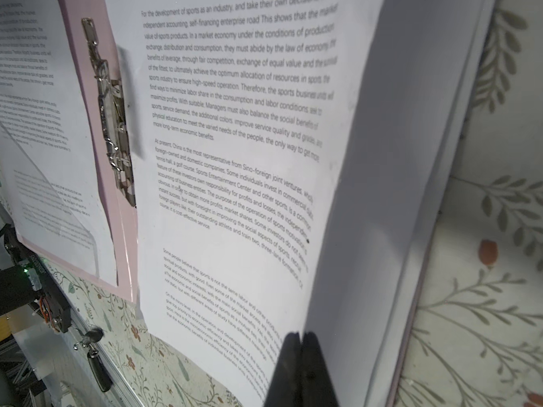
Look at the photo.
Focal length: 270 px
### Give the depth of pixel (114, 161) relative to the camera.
0.230 m.

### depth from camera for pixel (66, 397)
0.670 m.

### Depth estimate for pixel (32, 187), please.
0.358 m.

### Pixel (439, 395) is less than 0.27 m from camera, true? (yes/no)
Yes.

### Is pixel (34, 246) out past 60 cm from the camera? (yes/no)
No.

